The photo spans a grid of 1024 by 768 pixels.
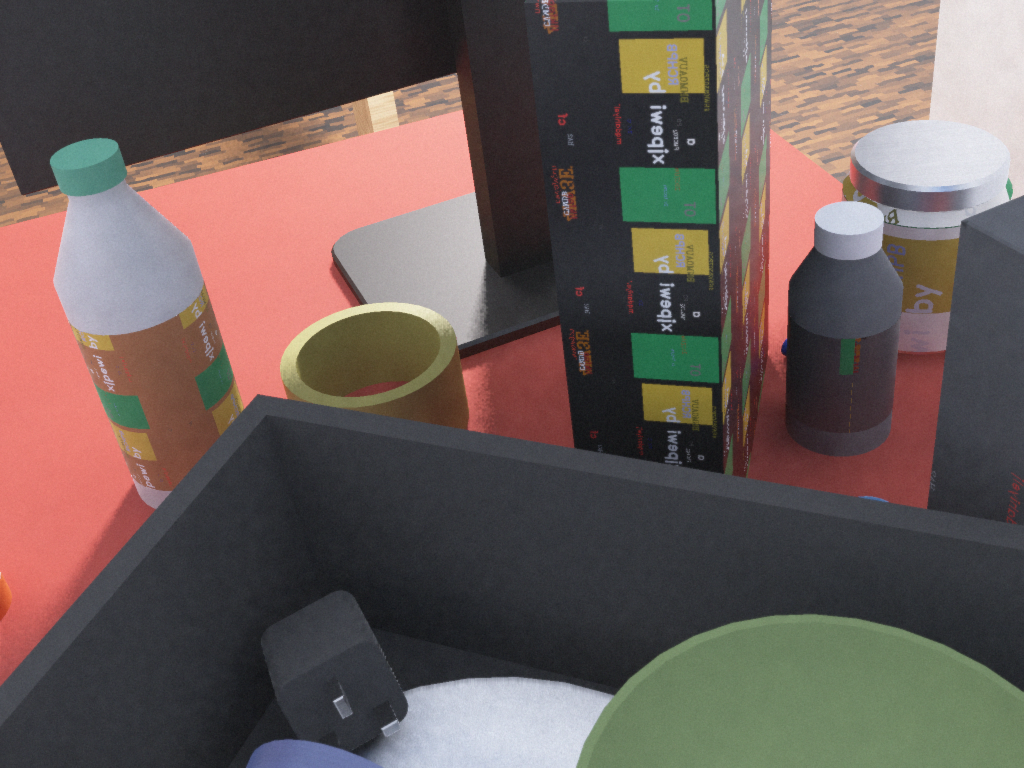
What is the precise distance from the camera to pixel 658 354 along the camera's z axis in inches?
17.92

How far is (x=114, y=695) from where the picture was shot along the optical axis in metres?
0.415

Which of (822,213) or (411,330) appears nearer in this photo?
(822,213)

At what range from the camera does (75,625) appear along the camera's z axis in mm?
397

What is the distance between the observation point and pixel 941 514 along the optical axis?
39.1 cm

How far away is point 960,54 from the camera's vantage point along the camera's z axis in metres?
1.077

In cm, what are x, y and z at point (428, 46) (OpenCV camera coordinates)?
(-4.7, -18.8, 67.7)

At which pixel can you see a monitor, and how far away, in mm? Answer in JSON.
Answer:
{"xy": [290, 71], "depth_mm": 653}

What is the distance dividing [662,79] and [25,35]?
14.04 inches

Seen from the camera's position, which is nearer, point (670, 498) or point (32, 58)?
point (670, 498)

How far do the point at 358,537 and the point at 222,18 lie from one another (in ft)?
0.957

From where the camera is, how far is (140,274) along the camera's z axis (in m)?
0.545

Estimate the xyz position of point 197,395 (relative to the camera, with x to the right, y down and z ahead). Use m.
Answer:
(-0.152, 0.006, 0.587)

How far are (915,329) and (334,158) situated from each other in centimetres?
47.7

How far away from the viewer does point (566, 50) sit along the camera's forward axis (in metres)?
0.391

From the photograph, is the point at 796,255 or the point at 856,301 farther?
the point at 796,255

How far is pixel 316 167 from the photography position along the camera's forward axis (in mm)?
922

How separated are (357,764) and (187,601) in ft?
0.490
